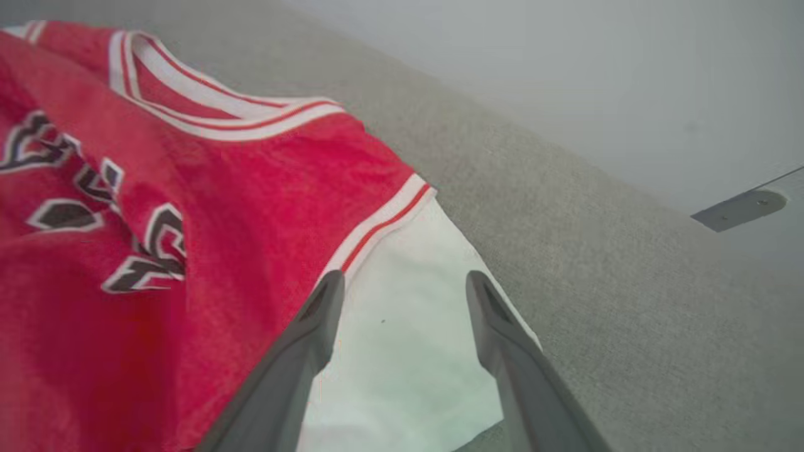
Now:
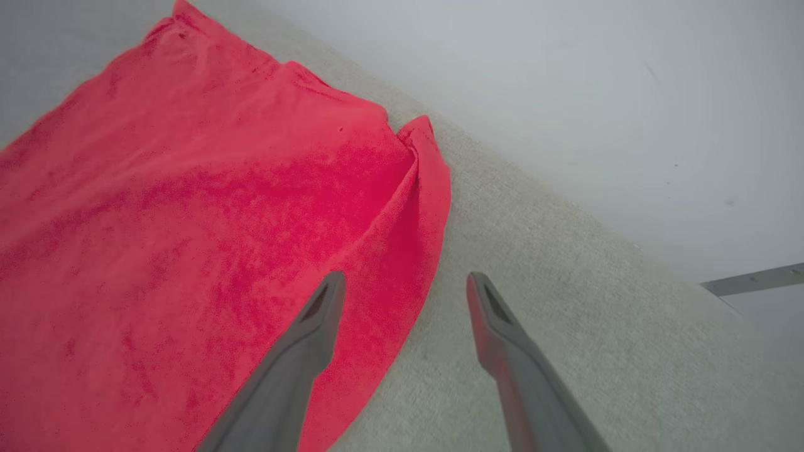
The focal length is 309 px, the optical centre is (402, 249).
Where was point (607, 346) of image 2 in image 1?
[562, 269]
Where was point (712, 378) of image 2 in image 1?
[669, 292]
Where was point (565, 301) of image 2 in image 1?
[518, 230]
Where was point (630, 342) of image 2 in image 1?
[585, 264]
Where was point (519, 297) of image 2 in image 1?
[473, 229]
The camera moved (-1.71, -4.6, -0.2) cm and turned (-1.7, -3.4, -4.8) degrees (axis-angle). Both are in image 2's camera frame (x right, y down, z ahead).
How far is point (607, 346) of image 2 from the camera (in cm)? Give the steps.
Match in image 1: (562, 269)
Lens distortion: small
Corrected for the turn = (562, 269) rotated by (1.7, 3.4, 4.8) degrees = (584, 275)
Disparity in y = 275 − 346 = -71 px
Pixels from centre = 275 − 249 = 26 px
Depth = (focal length × move down − pixels from centre × move ahead) / disparity = (309 × (-4.6) − 26 × (-0.2)) / (-71) = (-1421.4 − (-5.2)) / (-71) = -1416.2 / (-71) = 19.9 cm
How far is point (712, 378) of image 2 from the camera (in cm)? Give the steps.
Match in image 1: (669, 292)
Lens distortion: too large to triangulate
Depth by eye ≈ 19.2 cm
